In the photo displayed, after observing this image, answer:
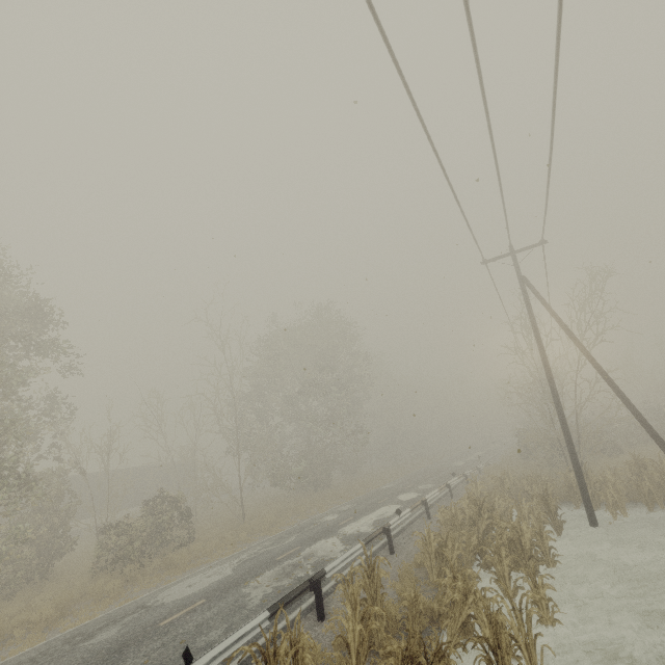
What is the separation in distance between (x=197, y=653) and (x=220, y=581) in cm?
480

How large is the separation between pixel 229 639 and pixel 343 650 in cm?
257

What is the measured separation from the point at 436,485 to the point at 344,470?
1752 cm

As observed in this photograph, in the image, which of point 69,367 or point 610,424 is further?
point 610,424

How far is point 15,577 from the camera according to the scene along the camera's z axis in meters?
15.0

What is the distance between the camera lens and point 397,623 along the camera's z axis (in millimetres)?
7922

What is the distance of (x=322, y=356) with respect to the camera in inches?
1307

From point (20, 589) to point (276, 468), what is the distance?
1608 cm

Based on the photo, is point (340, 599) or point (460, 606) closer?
point (460, 606)

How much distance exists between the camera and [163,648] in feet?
27.1

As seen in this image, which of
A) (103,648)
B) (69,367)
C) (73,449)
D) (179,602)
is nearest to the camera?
(103,648)

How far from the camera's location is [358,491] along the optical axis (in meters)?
29.8

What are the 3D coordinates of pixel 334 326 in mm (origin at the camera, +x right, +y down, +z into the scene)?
(160, -586, 34094)

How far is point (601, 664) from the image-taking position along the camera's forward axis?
21.6 ft

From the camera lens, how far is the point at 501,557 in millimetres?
9352

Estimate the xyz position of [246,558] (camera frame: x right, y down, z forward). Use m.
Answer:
(-3.81, 10.04, 14.77)

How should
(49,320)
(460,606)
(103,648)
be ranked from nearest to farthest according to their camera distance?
1. (460,606)
2. (103,648)
3. (49,320)

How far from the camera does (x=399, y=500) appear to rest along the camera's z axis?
22031mm

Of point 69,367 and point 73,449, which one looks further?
point 73,449

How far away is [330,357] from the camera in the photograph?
32438 mm

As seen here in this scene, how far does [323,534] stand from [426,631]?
30.9 ft
